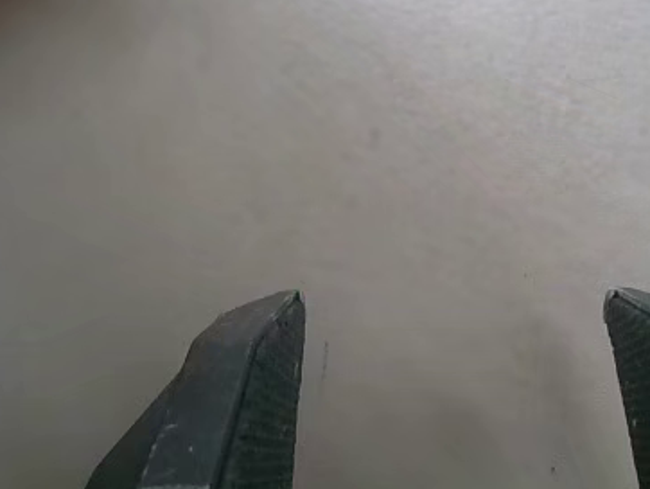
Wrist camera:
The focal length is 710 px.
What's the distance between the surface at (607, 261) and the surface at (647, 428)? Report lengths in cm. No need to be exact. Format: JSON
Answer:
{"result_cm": 6}
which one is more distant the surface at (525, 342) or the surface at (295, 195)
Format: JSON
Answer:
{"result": "surface at (295, 195)"}
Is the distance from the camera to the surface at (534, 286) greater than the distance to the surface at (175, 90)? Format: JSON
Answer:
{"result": false}
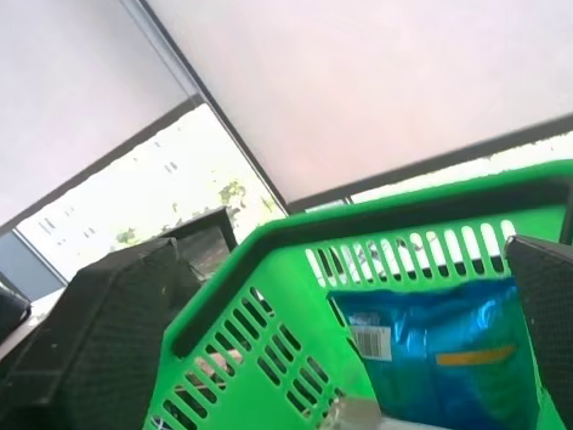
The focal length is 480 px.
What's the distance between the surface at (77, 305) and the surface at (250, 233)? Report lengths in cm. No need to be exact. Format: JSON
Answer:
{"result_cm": 33}
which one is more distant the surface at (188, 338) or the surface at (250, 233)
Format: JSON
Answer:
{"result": "surface at (250, 233)"}
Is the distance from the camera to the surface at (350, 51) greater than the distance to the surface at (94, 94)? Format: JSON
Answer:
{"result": false}
